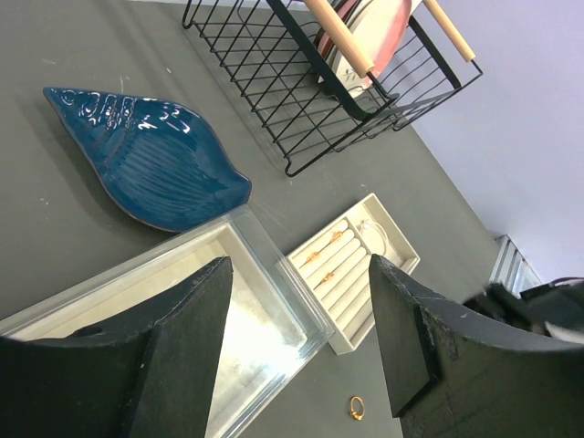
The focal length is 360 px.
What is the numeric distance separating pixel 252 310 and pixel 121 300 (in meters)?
0.115

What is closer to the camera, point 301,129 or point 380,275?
point 380,275

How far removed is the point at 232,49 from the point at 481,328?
58.2cm

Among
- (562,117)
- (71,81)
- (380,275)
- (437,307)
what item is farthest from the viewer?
(562,117)

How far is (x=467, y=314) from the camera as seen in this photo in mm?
86

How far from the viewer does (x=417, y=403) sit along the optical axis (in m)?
0.089

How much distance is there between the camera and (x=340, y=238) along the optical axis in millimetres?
500

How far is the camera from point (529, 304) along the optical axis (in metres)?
0.296

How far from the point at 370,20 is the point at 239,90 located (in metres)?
0.257

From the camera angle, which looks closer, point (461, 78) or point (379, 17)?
point (379, 17)

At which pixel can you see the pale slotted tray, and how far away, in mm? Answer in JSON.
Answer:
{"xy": [351, 302], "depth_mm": 459}

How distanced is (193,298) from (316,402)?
336 millimetres

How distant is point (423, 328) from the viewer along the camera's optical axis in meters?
0.084

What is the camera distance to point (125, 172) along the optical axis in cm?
35.3

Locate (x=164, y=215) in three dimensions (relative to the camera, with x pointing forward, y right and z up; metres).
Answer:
(0.356, -0.132, 0.004)

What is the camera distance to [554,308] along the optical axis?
285mm

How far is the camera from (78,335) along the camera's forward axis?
0.235 feet

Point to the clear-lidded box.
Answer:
(233,312)

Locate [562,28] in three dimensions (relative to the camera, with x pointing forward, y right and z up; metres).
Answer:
(0.667, 0.502, 0.360)

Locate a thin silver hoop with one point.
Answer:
(373,235)
